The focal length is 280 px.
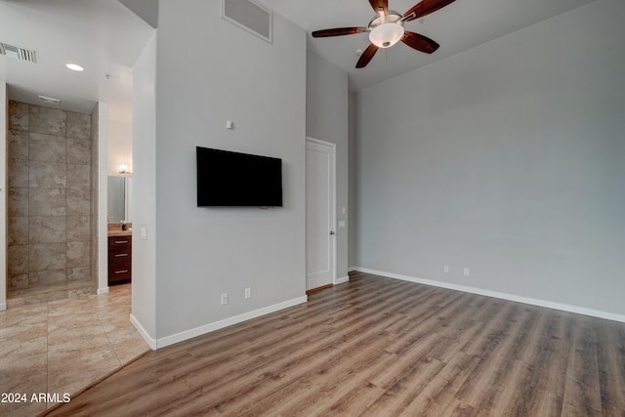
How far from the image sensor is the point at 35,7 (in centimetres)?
232

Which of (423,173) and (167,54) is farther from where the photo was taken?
(423,173)

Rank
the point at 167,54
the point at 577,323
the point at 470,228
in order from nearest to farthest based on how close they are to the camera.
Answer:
the point at 167,54, the point at 577,323, the point at 470,228

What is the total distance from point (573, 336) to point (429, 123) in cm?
365

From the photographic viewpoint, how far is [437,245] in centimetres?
503

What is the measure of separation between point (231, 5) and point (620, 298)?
5811mm

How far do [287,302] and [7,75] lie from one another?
452 cm

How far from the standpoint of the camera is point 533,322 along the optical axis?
3.44m

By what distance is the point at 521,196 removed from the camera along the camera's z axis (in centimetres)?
415

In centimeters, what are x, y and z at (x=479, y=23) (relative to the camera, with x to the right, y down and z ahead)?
(236, -261, 403)

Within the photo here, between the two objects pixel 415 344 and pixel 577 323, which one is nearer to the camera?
pixel 415 344

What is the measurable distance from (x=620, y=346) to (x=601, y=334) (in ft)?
0.91

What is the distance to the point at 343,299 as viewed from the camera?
14.1 ft

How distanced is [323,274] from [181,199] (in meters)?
2.83

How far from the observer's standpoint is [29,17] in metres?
2.43

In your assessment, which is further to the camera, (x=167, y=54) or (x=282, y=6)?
(x=282, y=6)

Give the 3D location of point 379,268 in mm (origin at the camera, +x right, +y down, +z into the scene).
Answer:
(1369, 1219, 5828)

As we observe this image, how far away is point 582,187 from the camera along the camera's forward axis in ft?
12.2

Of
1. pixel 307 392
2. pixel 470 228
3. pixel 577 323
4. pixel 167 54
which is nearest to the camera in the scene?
pixel 307 392

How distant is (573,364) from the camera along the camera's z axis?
251 centimetres

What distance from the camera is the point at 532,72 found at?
13.4 feet

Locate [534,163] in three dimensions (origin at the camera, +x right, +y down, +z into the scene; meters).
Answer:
(3.17, -0.64, 4.07)

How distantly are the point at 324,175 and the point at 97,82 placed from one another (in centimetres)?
345
